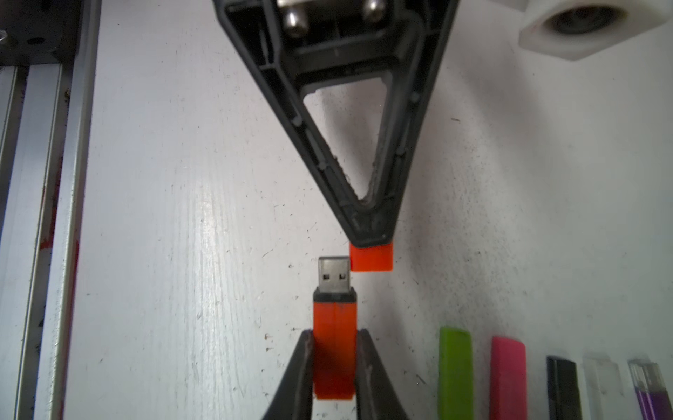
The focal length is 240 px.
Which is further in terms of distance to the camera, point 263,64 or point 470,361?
point 470,361

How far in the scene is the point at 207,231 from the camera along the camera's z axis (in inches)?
6.41

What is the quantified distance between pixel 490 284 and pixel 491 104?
0.147 m

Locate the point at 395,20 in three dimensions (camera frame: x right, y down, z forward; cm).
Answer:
(1.6, -4.5, 6.1)

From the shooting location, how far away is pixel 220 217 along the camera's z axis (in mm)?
166

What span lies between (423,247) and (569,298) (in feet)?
0.372

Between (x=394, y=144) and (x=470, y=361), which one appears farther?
(x=470, y=361)

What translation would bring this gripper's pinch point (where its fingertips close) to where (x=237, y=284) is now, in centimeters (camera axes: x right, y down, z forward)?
(-6.4, -0.3, 6.1)

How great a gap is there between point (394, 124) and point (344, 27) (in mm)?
29

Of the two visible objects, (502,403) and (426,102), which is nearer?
(426,102)

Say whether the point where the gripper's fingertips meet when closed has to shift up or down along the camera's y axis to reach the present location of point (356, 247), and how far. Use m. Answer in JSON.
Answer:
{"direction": "up", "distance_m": 0.037}

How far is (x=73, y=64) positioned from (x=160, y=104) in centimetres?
7.7

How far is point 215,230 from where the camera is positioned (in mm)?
163

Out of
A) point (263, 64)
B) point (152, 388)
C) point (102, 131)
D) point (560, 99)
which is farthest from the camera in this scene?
point (560, 99)

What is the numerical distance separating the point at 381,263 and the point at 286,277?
8.9 cm

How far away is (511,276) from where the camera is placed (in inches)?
6.85

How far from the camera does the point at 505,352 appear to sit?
15.4 centimetres

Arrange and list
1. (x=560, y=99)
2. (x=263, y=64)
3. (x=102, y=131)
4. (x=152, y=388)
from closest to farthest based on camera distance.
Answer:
(x=263, y=64)
(x=152, y=388)
(x=102, y=131)
(x=560, y=99)

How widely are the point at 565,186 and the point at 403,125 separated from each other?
0.212m

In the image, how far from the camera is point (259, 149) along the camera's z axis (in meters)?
0.182

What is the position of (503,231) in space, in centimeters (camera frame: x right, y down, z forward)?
(13.1, 1.7, 18.2)

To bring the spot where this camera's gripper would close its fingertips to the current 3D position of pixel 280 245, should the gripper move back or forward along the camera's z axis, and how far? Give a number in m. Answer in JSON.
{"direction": "forward", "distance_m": 0.070}

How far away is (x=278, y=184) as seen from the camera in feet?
0.577

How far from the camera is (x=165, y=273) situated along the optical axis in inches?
6.06

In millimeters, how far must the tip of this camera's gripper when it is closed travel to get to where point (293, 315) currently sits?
67

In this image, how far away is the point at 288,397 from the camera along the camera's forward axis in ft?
0.207

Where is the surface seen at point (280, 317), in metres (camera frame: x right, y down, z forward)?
(-0.035, 0.066, 0.153)
